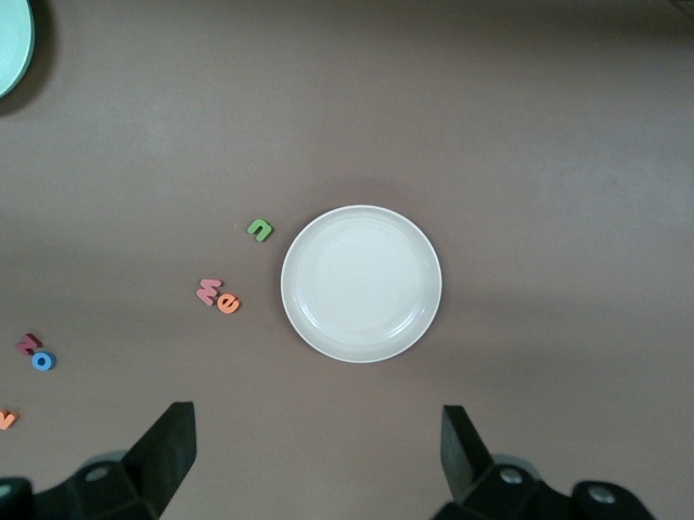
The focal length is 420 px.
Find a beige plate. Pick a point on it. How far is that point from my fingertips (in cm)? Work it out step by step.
Where the fingertips would meet: pixel (322, 414), depth ~ 16.4 cm
Beige plate: pixel (362, 283), depth ~ 53.6 cm
Ahead = object depth - fingertip depth = 53.6 - 16.4 = 37.2 cm
Right of the fingertips ~ 2.7 cm
Down from the fingertips ~ -3.2 cm
Distance = sqrt(ahead**2 + right**2 + down**2) = sqrt(37.2**2 + 2.7**2 + (-3.2)**2) = 37.4 cm
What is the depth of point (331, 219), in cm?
51.3
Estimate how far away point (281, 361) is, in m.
0.557
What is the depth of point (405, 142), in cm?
51.7
